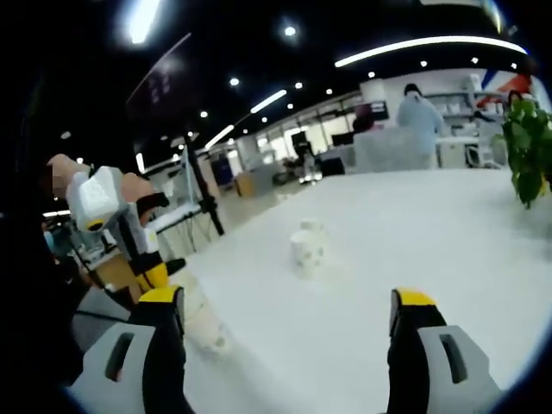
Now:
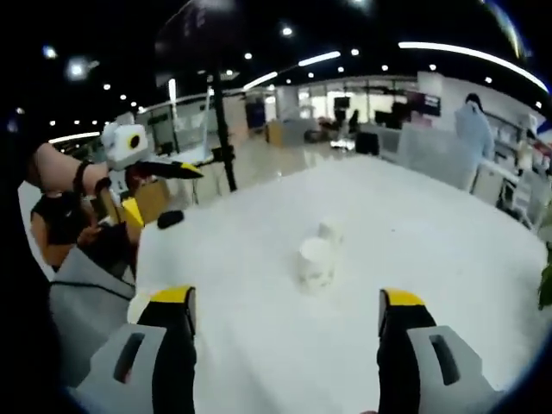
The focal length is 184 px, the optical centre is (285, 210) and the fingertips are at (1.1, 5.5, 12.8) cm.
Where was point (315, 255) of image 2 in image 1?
[304, 240]
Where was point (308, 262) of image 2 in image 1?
[300, 246]
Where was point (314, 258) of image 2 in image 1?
[303, 241]
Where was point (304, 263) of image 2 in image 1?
[298, 249]
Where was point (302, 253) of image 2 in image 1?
[293, 240]
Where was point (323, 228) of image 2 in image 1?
[305, 224]
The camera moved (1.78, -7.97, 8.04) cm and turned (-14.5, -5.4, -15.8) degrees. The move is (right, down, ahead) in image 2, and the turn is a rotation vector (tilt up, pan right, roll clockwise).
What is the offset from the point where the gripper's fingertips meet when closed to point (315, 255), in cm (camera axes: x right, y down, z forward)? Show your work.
Same point in image 1: (304, 240)
Lens distortion: small
With the camera's turn undone = (304, 240) rotated by (14.5, 5.4, 15.8) degrees = (319, 200)
Disparity in y = 200 - 255 = -55 px
Pixels from centre = 200 - 210 = -10 px
Depth = (focal length × move down - pixels from centre × move ahead) / disparity = (184 × (-7.97) - (-10) × 8.04) / (-55) = (-1466.48 - (-80.4)) / (-55) = -1386.08 / (-55) = 25.2 cm
Right of the camera ≈ 4.3 cm
Down from the camera ≈ 6.5 cm
Offset = (right, down, depth) - fingertips = (4.3, 6.5, 25.2) - (1.1, 5.5, 12.8) = (3.2, 1.0, 12.4) cm
Is that point where the fingertips would close? no
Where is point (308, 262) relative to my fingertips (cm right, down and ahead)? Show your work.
Same point in image 1: (300, 246)
Lens distortion: small
With the camera's turn undone = (300, 246) rotated by (14.5, 5.4, 15.8) degrees = (313, 205)
Disparity in y = 205 - 262 = -57 px
Pixels from centre = 205 - 210 = -5 px
Depth = (focal length × move down - pixels from centre × move ahead) / disparity = (184 × (-7.97) - (-5) × 8.04) / (-57) = (-1466.48 - (-40.2)) / (-57) = -1426.28 / (-57) = 25.0 cm
Right of the camera ≈ 3.2 cm
Down from the camera ≈ 7.4 cm
Offset = (right, down, depth) - fingertips = (3.2, 7.4, 25.0) - (1.1, 5.5, 12.8) = (2.1, 1.9, 12.2) cm
Is that point where the fingertips would close? no
